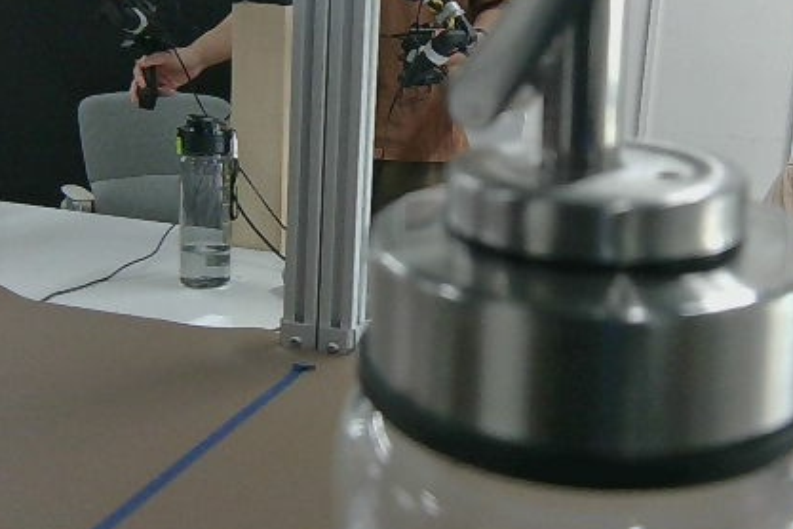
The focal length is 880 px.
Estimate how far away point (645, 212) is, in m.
0.207
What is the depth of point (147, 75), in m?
1.664
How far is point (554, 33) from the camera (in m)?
0.240
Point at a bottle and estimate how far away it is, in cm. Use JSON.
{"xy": [204, 139], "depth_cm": 119.0}
